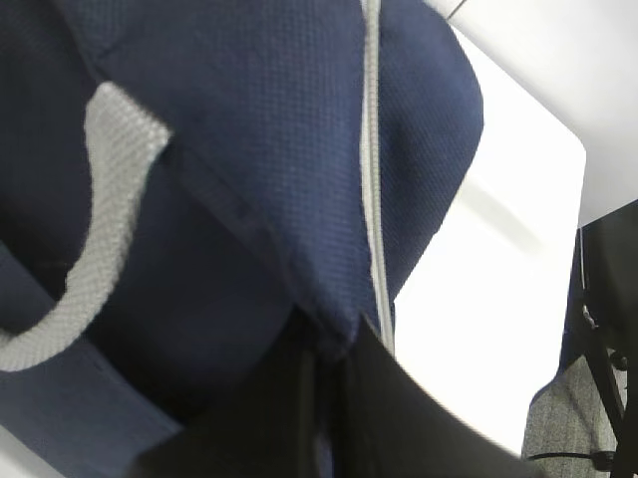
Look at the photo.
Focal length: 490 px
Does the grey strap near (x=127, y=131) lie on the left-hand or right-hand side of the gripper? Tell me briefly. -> The lateral correction needed for the grey strap near (x=127, y=131) is to the left.
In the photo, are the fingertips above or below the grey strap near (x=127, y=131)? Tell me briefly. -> In the photo, the fingertips are below the grey strap near (x=127, y=131).
